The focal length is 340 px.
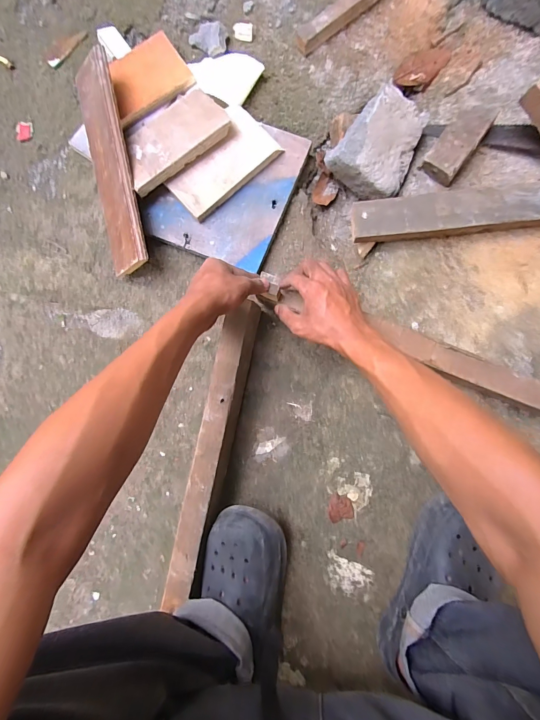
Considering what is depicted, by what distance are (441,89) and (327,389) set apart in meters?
0.547

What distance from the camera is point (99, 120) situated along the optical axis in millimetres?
538

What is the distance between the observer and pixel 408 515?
1.718 ft

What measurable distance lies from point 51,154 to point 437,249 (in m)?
0.708

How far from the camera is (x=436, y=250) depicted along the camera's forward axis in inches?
21.46

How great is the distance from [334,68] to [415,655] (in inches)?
35.02

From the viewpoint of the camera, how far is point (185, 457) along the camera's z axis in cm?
56.2

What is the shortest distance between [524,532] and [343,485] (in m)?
0.337

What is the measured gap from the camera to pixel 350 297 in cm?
43.1

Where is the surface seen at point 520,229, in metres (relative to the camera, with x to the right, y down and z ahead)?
(0.386, -0.202, 0.522)

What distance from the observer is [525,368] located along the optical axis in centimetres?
52.5

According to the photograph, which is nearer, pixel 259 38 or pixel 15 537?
pixel 15 537

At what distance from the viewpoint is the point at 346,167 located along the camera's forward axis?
1.721 feet

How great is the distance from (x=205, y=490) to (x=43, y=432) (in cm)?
30.2

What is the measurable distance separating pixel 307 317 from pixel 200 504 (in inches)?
12.15

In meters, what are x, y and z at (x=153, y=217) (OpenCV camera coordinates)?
(-0.197, -0.240, 0.562)

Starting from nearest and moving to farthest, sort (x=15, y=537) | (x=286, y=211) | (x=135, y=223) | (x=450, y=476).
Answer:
(x=15, y=537) < (x=450, y=476) < (x=135, y=223) < (x=286, y=211)

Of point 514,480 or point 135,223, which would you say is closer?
point 514,480

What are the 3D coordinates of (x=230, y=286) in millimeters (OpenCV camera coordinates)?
(-46, -86, 392)

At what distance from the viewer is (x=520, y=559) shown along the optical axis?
217 millimetres

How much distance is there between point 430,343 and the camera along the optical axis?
1.563ft

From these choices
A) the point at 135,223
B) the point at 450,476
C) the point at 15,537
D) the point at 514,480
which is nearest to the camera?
the point at 15,537

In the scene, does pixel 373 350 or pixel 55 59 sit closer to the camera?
pixel 373 350
